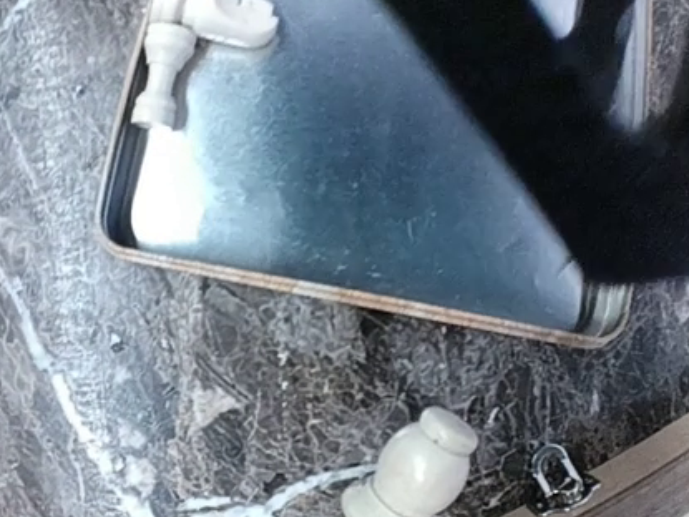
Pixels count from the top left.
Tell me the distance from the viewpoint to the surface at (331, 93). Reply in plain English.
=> The surface at (331, 93) has a depth from the camera of 17.4cm.
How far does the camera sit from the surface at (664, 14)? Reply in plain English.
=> From the viewpoint of this photo, the surface at (664, 14) is 19.3cm away.
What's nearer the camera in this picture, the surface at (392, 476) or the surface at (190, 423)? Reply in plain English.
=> Checking the surface at (392, 476) against the surface at (190, 423), the one with less depth is the surface at (392, 476).
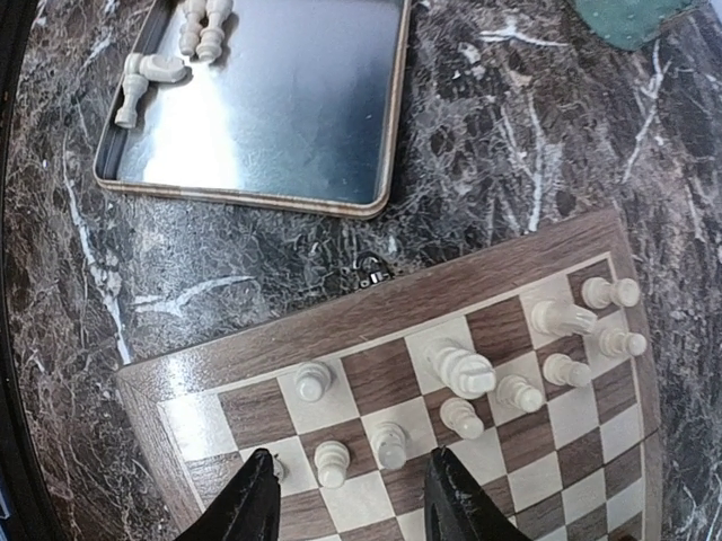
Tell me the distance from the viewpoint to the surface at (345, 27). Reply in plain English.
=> The surface at (345, 27) has a depth from the camera of 20.8cm.
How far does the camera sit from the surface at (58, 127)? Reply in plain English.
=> From the viewpoint of this photo, the surface at (58, 127) is 19.8cm away.
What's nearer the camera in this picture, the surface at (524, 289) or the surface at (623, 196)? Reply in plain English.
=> Checking the surface at (524, 289) against the surface at (623, 196), the one with less depth is the surface at (524, 289).
